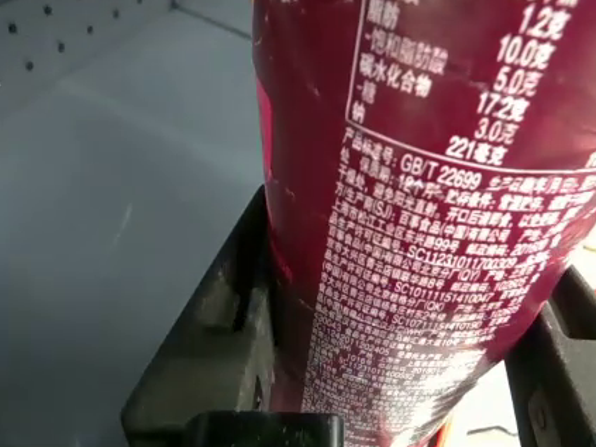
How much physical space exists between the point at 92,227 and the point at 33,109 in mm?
102

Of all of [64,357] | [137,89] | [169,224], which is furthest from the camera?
[137,89]

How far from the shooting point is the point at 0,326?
21.4 cm

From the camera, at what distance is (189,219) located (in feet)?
0.850

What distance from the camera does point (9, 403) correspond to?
0.640 feet

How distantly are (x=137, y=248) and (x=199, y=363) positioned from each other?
7.13 inches

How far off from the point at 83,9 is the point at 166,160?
123 mm

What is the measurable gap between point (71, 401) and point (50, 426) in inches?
0.43

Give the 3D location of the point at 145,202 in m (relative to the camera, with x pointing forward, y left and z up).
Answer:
(0.264, 0.083, 0.012)

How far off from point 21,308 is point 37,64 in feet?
0.532

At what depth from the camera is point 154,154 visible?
28.6cm

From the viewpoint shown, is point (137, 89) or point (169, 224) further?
point (137, 89)

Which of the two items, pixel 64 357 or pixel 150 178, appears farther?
pixel 150 178

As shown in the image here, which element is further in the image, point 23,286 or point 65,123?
point 65,123

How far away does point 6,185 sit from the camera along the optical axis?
0.261 meters

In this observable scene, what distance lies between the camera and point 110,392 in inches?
7.91

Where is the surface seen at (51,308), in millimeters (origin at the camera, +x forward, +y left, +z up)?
(221, 111, -38)

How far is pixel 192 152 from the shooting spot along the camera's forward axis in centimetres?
29.0

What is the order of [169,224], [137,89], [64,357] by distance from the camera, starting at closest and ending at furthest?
[64,357] → [169,224] → [137,89]

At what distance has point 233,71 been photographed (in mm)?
344

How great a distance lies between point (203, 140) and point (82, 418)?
6.65 inches

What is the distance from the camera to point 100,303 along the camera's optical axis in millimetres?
225

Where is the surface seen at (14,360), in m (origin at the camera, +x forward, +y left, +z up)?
(0.206, 0.118, -0.057)
